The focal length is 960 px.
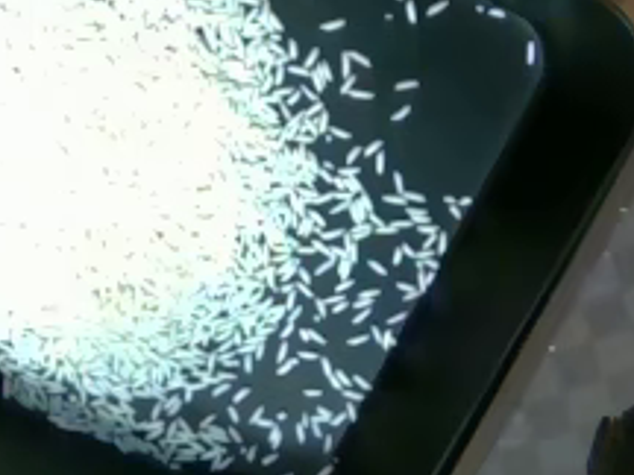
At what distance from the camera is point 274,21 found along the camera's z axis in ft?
0.841

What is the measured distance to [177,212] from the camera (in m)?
0.269

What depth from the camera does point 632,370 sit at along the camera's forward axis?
1.002 feet

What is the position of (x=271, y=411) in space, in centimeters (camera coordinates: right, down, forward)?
(-1.5, 5.2, 29.5)

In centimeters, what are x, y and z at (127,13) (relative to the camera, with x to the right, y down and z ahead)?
(-5.1, -6.1, 25.0)

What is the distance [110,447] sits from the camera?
0.953 ft

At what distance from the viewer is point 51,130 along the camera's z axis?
0.257 meters

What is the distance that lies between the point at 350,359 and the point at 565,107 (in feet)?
0.311

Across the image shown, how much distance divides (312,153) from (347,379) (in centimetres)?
7.1

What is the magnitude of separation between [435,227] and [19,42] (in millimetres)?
129

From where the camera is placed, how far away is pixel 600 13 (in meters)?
0.231

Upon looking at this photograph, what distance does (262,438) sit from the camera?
0.297 meters

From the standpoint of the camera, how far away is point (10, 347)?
27.6 cm

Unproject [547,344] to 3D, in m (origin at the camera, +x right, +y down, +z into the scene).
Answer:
(0.066, 0.030, 0.298)

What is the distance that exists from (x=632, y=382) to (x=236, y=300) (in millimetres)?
122

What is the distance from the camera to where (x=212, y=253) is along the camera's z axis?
275 millimetres
